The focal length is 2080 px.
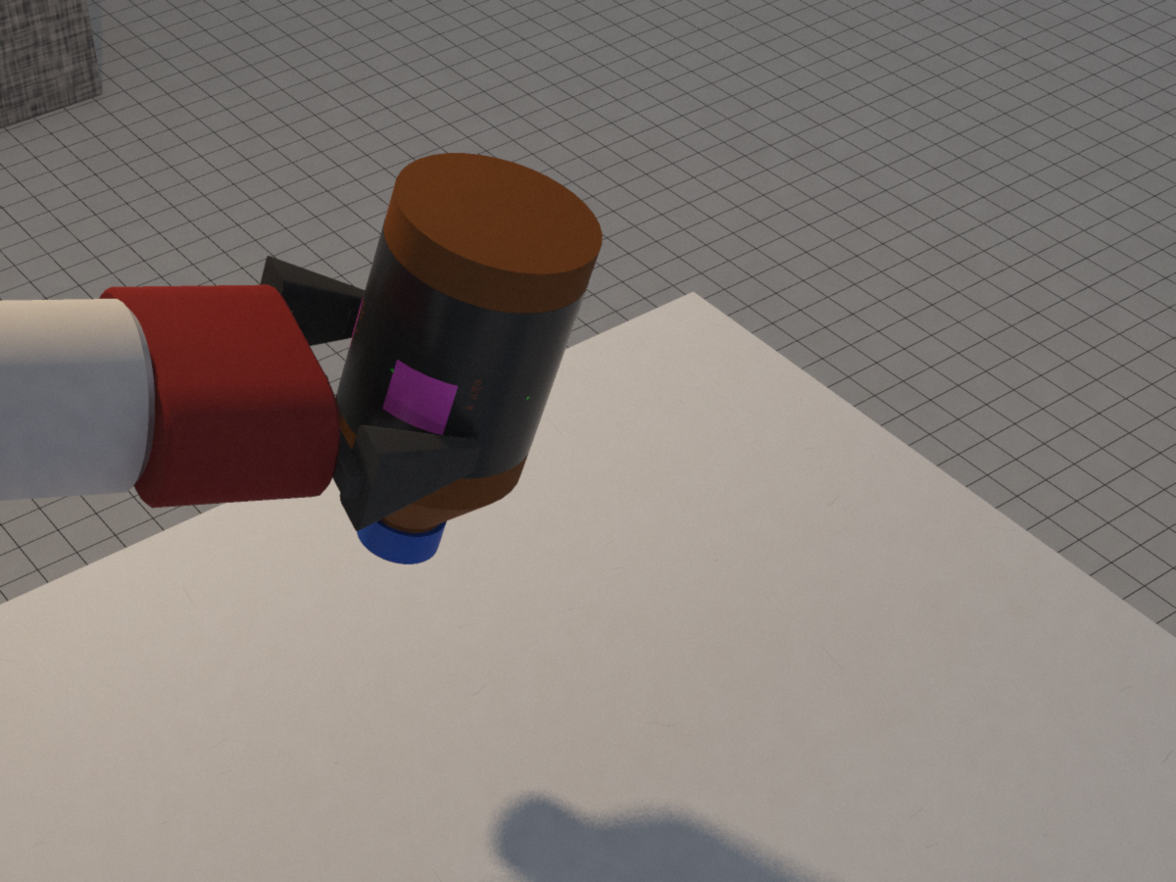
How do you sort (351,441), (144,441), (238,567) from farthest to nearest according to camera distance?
(238,567), (351,441), (144,441)

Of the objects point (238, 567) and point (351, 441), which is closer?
point (351, 441)

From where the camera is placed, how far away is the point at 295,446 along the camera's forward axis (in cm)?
63.4

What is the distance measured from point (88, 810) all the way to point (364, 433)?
8.25 inches

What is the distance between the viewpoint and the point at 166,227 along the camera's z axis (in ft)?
9.066

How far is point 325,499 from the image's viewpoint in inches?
34.97

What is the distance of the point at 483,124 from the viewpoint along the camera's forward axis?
296.6 centimetres

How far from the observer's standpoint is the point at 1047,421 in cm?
243.0

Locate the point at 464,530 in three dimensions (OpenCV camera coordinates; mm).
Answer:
(-52, 38, 872)

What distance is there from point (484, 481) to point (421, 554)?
5.3cm

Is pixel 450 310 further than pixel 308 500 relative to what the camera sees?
No

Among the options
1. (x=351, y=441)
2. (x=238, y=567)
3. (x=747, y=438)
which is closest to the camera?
(x=351, y=441)

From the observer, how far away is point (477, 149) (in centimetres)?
291.4

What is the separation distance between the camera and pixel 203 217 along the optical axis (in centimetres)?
278.3

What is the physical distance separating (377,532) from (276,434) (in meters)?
0.101

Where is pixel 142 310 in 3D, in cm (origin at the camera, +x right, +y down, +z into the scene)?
(-13.8, -4.1, 64.6)

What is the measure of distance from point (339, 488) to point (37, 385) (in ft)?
0.321

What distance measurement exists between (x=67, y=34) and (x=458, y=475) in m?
2.456

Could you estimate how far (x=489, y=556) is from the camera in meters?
0.859

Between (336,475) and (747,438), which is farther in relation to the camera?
(747,438)

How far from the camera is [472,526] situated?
34.40 inches

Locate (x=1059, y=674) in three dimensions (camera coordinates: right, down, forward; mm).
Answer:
(183, 90, 804)
